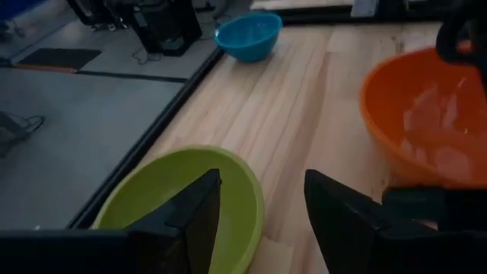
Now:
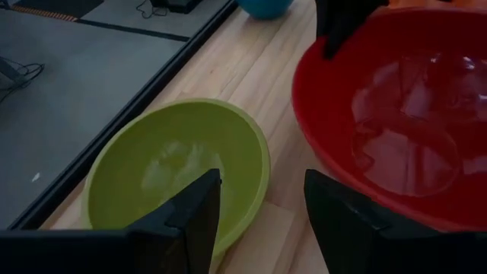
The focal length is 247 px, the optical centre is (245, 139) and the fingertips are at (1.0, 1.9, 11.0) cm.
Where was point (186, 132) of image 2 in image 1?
[182, 178]
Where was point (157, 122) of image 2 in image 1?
[154, 173]
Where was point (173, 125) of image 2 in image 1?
[171, 173]
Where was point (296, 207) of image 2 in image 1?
[295, 240]
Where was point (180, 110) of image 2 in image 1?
[176, 158]
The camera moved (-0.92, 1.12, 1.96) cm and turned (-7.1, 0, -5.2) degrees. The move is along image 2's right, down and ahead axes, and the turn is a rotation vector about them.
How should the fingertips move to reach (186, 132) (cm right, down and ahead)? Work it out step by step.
In image 1: (182, 178)
Lens distortion: small
With the camera's turn undone = (182, 178) rotated by (7.1, 0, 5.2) degrees = (181, 141)
Shift in y = 141 − 132 = 9 px, too small to triangulate
Depth ≈ 31.7 cm
Right of the camera = (x − centre x) × depth ÷ focal length = (186 − 245) × 31.7 ÷ 247 = -7.6 cm
Down from the camera = (y − centre y) × depth ÷ focal length = (132 − 139) × 31.7 ÷ 247 = -0.9 cm
Offset = (right, down, depth) − fingertips = (-7.6, -0.9, 31.7) − (1.0, 1.9, 11.0) = (-8.6, -2.8, 20.7) cm
Between the fingers? no
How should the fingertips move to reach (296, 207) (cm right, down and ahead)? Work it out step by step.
In image 1: (295, 240)
Lens distortion: small
With the camera's turn undone = (295, 240) rotated by (7.1, 0, 5.2) degrees = (285, 210)
Shift in x = 285 − 296 = -11 px
Pixels from centre = 285 − 245 = 40 px
Depth = (focal length × move right − pixels from centre × move ahead) ÷ shift = (247 × (-0.92) − 40 × 1.96) ÷ (-11) = (-227.24 − 78.4) ÷ (-11) = -305.64 ÷ (-11) = 27.8 cm
Right of the camera = (x − centre x) × depth ÷ focal length = (296 − 245) × 27.8 ÷ 247 = 5.7 cm
Down from the camera = (y − centre y) × depth ÷ focal length = (207 − 139) × 27.8 ÷ 247 = 7.7 cm
Offset = (right, down, depth) − fingertips = (5.7, 7.7, 27.8) − (1.0, 1.9, 11.0) = (4.7, 5.8, 16.8) cm
Between the fingers? no
